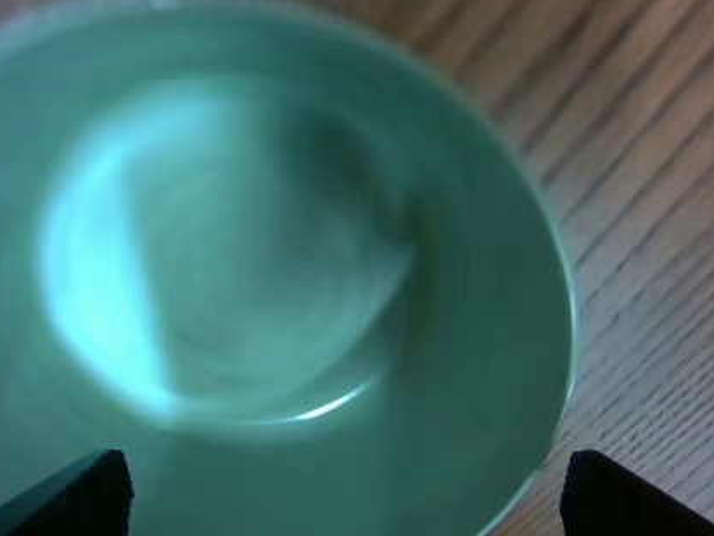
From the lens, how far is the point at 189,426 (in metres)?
0.14

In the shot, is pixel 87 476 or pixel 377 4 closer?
pixel 87 476

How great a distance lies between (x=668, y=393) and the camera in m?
0.16

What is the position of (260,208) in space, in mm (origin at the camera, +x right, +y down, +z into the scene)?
(-22, -14, 128)

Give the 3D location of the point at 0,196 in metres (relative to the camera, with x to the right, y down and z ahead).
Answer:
(-0.076, -0.015, 0.117)

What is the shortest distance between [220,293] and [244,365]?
0.02 meters

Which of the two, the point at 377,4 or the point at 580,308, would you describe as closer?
the point at 377,4

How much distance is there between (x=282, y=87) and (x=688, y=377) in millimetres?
134

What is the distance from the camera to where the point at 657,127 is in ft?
0.42

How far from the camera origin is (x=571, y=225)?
136mm

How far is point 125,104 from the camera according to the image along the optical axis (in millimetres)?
116

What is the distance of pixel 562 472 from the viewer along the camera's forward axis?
0.550ft

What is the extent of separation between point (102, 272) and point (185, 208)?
0.03 metres

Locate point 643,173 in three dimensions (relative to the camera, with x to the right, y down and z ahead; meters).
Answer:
(0.067, -0.022, 0.133)

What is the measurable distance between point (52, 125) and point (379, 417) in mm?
99

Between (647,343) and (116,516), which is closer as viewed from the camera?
(116,516)

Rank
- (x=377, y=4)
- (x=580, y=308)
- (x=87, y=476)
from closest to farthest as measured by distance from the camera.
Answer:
(x=87, y=476), (x=377, y=4), (x=580, y=308)

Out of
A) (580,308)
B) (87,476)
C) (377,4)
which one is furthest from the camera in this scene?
(580,308)

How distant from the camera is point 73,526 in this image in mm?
75

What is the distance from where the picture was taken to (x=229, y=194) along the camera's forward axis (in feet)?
0.41

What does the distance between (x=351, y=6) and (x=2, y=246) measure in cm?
9.1

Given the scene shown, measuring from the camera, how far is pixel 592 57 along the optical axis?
0.398 ft

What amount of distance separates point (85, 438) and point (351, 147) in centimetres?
9.4
